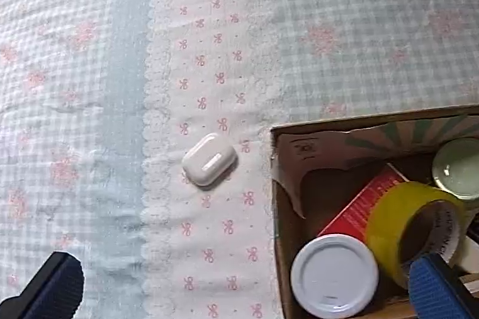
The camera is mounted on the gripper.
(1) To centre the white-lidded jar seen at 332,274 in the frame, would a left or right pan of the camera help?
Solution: right
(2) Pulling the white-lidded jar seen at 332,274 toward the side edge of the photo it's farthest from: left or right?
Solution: left
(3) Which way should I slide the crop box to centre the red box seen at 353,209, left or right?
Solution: right
